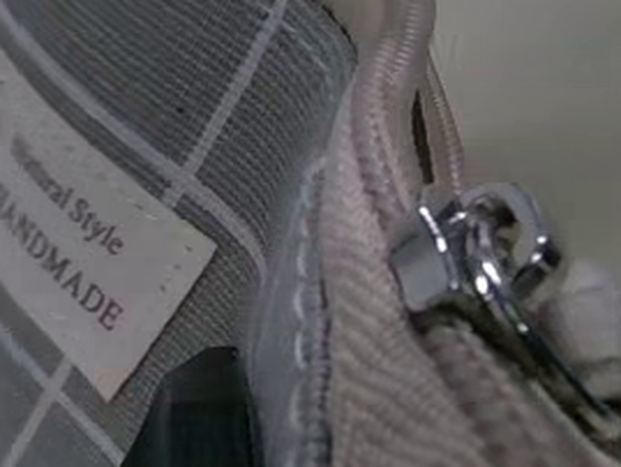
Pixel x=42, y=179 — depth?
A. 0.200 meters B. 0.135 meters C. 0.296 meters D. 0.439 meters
B
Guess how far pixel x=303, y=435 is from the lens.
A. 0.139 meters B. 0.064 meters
B
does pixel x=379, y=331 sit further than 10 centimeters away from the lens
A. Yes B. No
B
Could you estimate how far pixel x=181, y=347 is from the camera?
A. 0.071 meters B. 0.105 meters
B
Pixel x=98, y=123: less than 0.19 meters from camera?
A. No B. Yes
B
